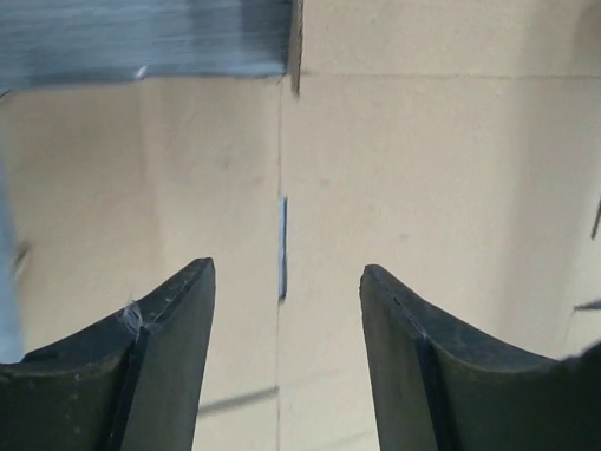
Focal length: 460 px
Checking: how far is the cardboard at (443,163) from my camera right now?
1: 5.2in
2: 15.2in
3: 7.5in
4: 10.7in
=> 4
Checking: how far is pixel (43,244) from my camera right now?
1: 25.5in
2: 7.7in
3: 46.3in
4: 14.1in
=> 2
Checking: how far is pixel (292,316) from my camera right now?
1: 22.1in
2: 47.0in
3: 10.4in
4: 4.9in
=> 3
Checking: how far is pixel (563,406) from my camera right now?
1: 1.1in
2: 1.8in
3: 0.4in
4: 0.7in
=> 2
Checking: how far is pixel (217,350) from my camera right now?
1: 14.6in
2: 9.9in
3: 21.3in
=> 2
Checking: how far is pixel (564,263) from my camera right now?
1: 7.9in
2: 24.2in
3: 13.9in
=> 3
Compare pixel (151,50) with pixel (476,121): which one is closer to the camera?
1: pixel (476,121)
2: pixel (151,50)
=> 2
